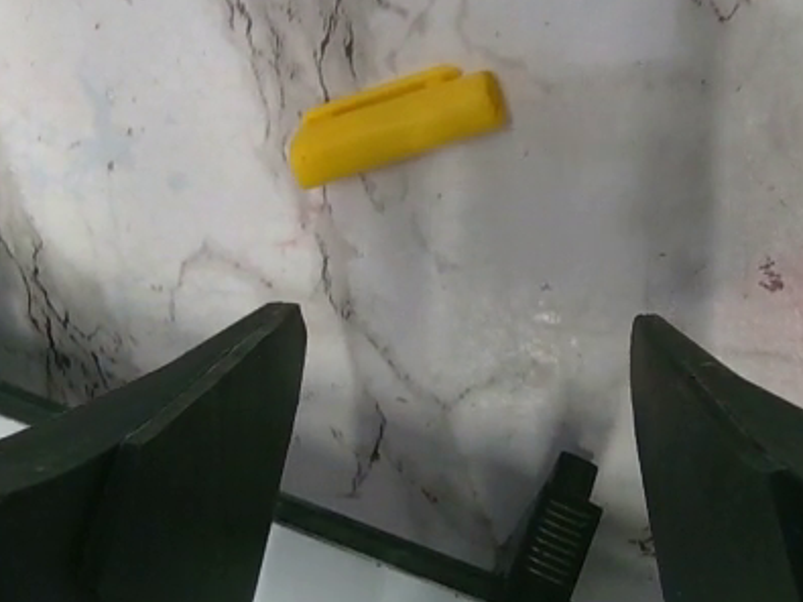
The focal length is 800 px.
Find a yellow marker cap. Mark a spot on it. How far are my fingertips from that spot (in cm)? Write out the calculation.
Where the fingertips would meet: pixel (457, 336), depth ≈ 14.9 cm
Yellow marker cap: pixel (411, 114), depth ≈ 14.8 cm
Forward = object depth - fingertip depth = 14.8 - 14.9 = -0.1 cm
Right of the fingertips ≈ -0.8 cm
Down from the fingertips ≈ -4.1 cm
Distance = sqrt(forward^2 + right^2 + down^2) = sqrt((-0.1)^2 + (-0.8)^2 + (-4.1)^2) = 4.2 cm
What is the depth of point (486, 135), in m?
0.155
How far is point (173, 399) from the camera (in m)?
0.098
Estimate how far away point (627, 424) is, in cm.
17.3
